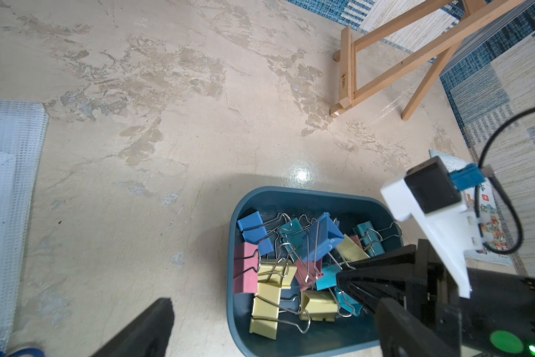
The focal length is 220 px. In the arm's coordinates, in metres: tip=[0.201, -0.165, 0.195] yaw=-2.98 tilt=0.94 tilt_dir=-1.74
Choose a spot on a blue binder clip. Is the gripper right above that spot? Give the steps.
Blue binder clip: at (324, 233)
Spot straight below the gripper: (226, 296)
Error right in the image ≈ 0.105 m
Error up in the image ≈ 0.059 m
Image right, in the arm's axes = (cos(yaw), sin(yaw)) = (cos(-2.98), sin(-2.98)) = (-0.987, -0.161)
Image up, in the arm's axes = (-sin(yaw), cos(yaw)) = (0.161, -0.987)
Move = error right * image right + error up * image up = 0.105 * (-0.987, -0.161) + 0.059 * (0.161, -0.987) = (-0.094, -0.075) m
Goal = tip + move = (0.201, -0.165) + (-0.094, -0.075) = (0.107, -0.240) m
Distance to move = sqrt((-0.094)^2 + (-0.075)^2) = 0.120 m
Lined up (within 0.02 m)? 0.120 >= 0.02, so no
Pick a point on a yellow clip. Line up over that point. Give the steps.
Yellow clip: at (318, 302)
Spot straight below the gripper: (226, 296)
Error right in the image ≈ 0.122 m
Error up in the image ≈ -0.011 m
Image right, in the arm's axes = (cos(yaw), sin(yaw)) = (cos(-2.98), sin(-2.98)) = (-0.987, -0.161)
Image up, in the arm's axes = (-sin(yaw), cos(yaw)) = (0.161, -0.987)
Move = error right * image right + error up * image up = 0.122 * (-0.987, -0.161) + (-0.011) * (0.161, -0.987) = (-0.122, -0.009) m
Goal = tip + move = (0.201, -0.165) + (-0.122, -0.009) = (0.079, -0.174) m
Distance to move = sqrt((-0.122)^2 + (-0.009)^2) = 0.122 m
Lined up before moving (within 0.02 m)? 0.122 >= 0.02, so no
